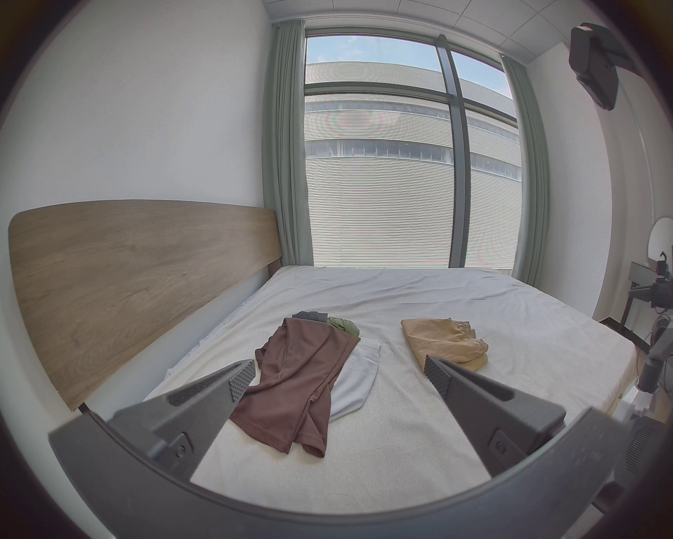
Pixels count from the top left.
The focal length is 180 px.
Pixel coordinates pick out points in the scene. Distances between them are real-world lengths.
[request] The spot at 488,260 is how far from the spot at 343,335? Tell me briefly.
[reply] 69.6 inches or so.
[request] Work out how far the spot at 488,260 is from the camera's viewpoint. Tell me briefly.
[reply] Depth: 58.0 inches.
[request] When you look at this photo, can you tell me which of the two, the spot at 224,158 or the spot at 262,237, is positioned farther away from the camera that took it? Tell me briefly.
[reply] The farther one is the spot at 262,237.
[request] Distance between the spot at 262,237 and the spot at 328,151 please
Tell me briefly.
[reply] About 36.8 inches, straight-line.
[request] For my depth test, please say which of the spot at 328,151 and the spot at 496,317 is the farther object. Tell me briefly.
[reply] The farther one is the spot at 328,151.
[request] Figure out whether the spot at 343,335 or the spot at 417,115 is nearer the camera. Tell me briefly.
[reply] The spot at 343,335 is closest.
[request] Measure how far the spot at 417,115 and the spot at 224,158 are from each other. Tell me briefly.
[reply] About 65.1 inches, straight-line.
